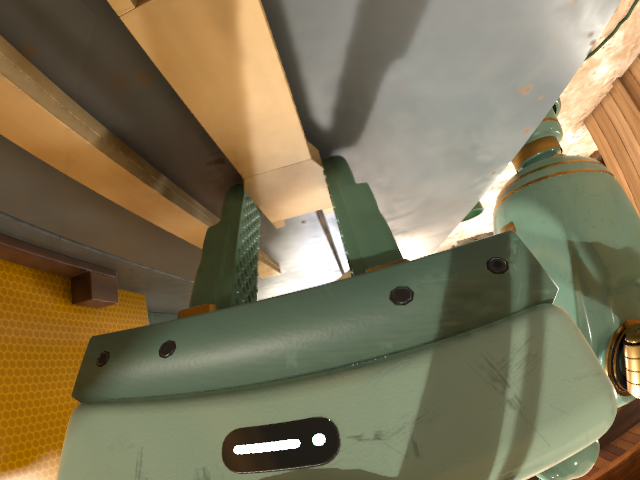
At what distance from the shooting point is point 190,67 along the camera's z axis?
2.68 inches

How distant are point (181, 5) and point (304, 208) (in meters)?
0.126

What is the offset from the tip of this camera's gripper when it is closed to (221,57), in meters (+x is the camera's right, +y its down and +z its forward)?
(-0.009, -0.020, -0.082)

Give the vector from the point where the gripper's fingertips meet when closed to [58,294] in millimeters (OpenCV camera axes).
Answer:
(-164, 61, 23)

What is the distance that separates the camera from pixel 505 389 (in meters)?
0.040

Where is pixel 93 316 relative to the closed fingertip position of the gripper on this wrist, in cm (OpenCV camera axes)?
(-15.6, 8.1, 5.3)

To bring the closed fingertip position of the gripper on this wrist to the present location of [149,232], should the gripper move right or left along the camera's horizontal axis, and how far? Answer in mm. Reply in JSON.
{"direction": "left", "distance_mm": 84}

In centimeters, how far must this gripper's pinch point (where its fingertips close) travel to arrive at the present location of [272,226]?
6.7

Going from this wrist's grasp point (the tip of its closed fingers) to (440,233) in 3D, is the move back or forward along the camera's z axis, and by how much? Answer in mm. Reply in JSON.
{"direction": "forward", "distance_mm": 205}

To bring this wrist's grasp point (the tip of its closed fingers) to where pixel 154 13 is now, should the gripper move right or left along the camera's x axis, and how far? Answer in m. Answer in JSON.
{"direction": "left", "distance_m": 0.020}

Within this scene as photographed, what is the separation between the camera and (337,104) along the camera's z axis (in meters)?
0.111

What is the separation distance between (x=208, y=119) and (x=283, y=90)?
2.4 cm

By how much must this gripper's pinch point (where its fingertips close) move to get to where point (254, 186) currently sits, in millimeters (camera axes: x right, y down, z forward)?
(-13, 1, -15)

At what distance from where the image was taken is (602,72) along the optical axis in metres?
1.319

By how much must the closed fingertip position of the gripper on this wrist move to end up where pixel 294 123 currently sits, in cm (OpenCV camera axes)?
(0.6, -1.4, -4.9)

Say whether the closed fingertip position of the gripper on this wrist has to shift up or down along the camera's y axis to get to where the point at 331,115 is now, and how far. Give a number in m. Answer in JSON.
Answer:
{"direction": "up", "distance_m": 0.023}

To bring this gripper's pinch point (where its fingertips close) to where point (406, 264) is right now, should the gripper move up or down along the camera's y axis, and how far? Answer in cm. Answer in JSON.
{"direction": "down", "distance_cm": 2.9}

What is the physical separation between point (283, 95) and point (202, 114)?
2.4 centimetres

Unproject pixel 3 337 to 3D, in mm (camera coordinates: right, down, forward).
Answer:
(-176, 54, 117)

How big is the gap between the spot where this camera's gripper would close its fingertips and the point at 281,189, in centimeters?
0.7
